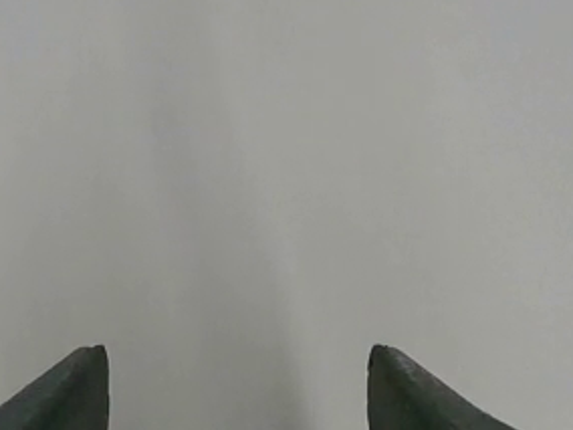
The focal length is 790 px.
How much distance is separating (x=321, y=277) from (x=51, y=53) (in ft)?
0.527

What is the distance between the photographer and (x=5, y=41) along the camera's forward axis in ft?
1.172

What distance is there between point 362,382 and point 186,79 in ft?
0.487

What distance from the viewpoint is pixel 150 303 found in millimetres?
302

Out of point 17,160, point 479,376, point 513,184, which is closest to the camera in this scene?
point 479,376

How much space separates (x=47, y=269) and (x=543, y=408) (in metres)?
0.194

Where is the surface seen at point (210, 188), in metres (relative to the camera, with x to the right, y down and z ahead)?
(-0.031, -0.010, 0.319)

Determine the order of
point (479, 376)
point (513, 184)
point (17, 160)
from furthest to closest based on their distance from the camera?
point (17, 160) > point (513, 184) > point (479, 376)

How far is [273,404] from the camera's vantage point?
283 millimetres

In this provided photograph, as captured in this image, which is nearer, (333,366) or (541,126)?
(333,366)

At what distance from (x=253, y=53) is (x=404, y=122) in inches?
2.82

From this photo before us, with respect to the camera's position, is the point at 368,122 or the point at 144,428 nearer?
the point at 144,428

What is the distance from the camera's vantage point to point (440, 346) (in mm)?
287

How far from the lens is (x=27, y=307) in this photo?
30.5 centimetres

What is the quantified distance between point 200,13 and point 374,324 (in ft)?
0.523

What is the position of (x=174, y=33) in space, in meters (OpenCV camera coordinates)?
(-0.049, -0.079, 0.351)

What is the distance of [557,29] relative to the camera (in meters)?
0.335

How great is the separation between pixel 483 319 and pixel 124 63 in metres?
0.185

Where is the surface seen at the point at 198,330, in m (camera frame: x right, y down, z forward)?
(-0.033, 0.044, 0.296)

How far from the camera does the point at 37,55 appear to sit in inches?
13.88

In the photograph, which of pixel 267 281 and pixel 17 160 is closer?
pixel 267 281

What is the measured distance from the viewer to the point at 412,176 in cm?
31.4

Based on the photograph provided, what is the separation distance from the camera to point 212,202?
1.038 ft
